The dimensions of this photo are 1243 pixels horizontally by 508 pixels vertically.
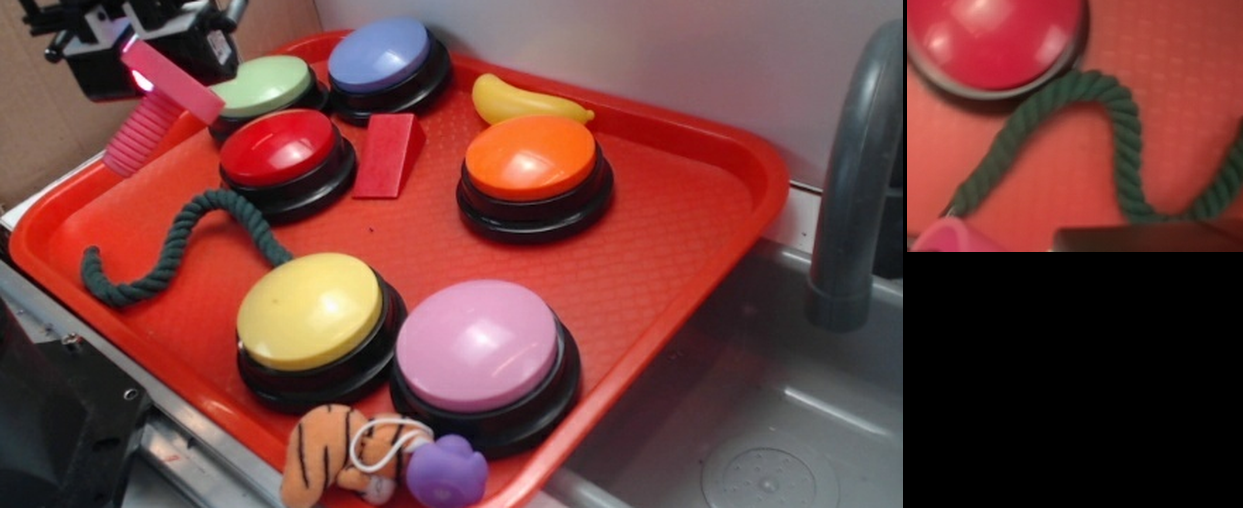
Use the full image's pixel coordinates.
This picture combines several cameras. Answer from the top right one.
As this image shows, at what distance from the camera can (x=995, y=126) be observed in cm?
18.1

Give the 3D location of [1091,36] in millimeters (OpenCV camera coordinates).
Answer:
(8, -43, 192)

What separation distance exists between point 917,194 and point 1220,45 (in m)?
0.16

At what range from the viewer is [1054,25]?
0.517ft

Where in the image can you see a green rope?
(1125, 151)

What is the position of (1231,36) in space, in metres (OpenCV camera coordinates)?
(0.076, -0.043, 0.201)

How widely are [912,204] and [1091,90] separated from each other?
100 millimetres

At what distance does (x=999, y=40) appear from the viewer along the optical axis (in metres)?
0.15

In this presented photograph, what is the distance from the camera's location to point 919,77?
0.582 ft

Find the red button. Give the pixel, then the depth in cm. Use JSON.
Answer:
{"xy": [994, 3], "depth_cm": 15.0}

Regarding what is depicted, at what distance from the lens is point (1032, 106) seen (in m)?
0.17

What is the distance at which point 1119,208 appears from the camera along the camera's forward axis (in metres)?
0.19

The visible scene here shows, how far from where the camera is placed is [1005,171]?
18.2 cm

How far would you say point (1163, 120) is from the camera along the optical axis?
0.19m

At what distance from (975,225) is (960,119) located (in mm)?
52

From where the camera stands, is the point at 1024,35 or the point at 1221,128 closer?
the point at 1024,35

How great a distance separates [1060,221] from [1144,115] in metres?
0.06
